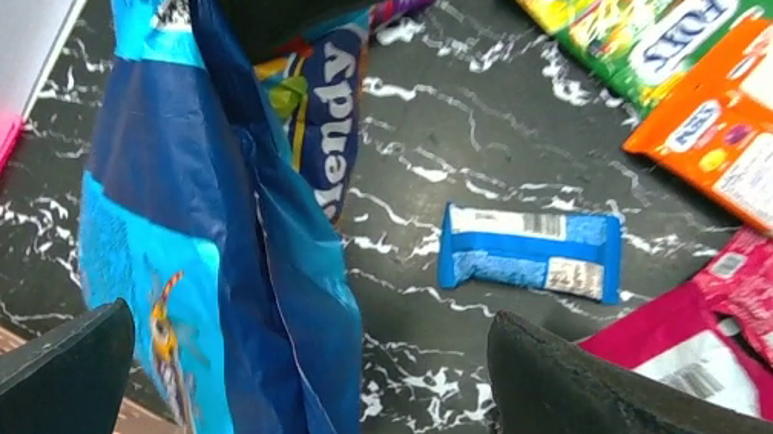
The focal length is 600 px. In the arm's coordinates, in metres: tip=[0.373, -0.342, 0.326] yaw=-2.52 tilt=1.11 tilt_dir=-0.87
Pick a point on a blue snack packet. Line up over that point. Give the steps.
Blue snack packet: at (555, 252)
Going straight down, the gripper lands at: (306, 324)
Gap right in the picture: about 0.129 m
Gap up in the picture: about 0.080 m
Picture right, in the arm's axes = (cos(yaw), sin(yaw)) = (cos(-2.52), sin(-2.52)) = (-0.813, -0.582)
Picture up, in the arm's axes = (-sin(yaw), cos(yaw)) = (0.582, -0.813)
Move = gap right * picture right + gap up * picture up = 0.129 * (-0.813, -0.582) + 0.080 * (0.582, -0.813) = (-0.058, -0.140) m
New position = tip + move = (0.373, -0.342) + (-0.058, -0.140) = (0.315, -0.482) m
Length of the move = sqrt((-0.058)^2 + (-0.140)^2) = 0.152 m
Lined up before moving (within 0.02 m)? 0.152 >= 0.02, so no
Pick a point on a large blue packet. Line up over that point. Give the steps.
Large blue packet: at (204, 229)
Going straight down, the gripper lands at: (306, 324)
Gap right in the picture: about -0.019 m
Gap up in the picture: about 0.018 m
Picture right, in the arm's axes = (cos(yaw), sin(yaw)) = (cos(-2.52), sin(-2.52)) = (-0.813, -0.582)
Picture up, in the arm's axes = (-sin(yaw), cos(yaw)) = (0.582, -0.813)
Move = gap right * picture right + gap up * picture up = -0.019 * (-0.813, -0.582) + 0.018 * (0.582, -0.813) = (0.026, -0.004) m
New position = tip + move = (0.373, -0.342) + (0.026, -0.004) = (0.399, -0.346) m
Length of the move = sqrt(0.026^2 + (-0.004)^2) = 0.026 m
Lined up before moving (within 0.02 m)? 0.026 >= 0.02, so no
